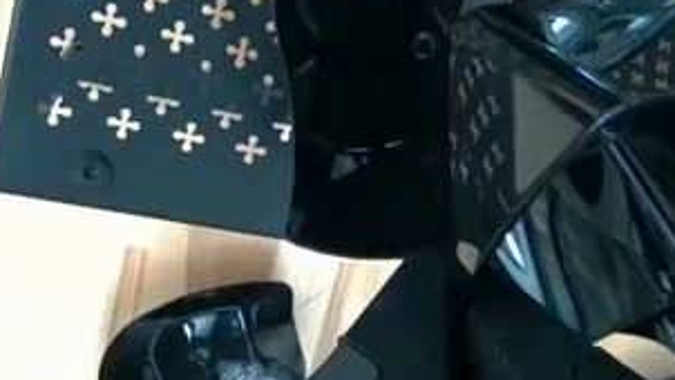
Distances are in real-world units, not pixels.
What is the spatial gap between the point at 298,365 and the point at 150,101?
0.219m

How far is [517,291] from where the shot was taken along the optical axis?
9.0cm

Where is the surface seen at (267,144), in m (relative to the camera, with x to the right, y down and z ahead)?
(-0.019, -0.013, 0.197)

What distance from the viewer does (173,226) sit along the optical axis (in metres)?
0.344

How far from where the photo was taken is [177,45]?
0.603 feet

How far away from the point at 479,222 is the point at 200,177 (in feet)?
0.376

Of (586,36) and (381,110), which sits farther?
(381,110)

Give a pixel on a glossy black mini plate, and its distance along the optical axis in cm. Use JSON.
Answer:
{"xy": [609, 92], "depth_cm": 8.5}

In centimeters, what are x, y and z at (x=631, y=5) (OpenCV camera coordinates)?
(4.3, -2.7, 10.2)

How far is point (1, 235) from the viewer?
326mm

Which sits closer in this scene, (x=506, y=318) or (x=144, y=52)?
(x=506, y=318)

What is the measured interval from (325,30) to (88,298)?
22.8 centimetres

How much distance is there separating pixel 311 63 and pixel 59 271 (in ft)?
0.715

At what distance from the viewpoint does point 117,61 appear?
18.2cm

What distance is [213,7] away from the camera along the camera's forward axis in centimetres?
18.3

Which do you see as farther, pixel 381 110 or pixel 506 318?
pixel 381 110

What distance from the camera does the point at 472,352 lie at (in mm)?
84

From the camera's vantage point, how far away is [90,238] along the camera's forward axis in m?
0.336
